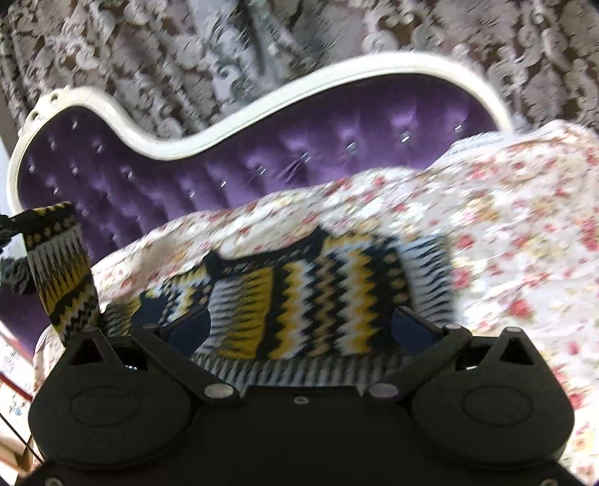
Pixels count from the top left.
> Which is closer to the camera if you compare the point at (117, 248) and the floral bedspread seen at (505, 232)?
[A] the floral bedspread seen at (505, 232) [B] the point at (117, 248)
A
> Estimate the real-world distance between the point at (117, 248) and the floral bedspread seen at (505, 232).
[A] 42.5 cm [B] 85.1 cm
B
> If you measured straight from the zigzag-knit sweater seen at (300, 299) to the point at (496, 43) with a ruler, what would you get?
[A] 51.1 cm [B] 82.2 cm
A
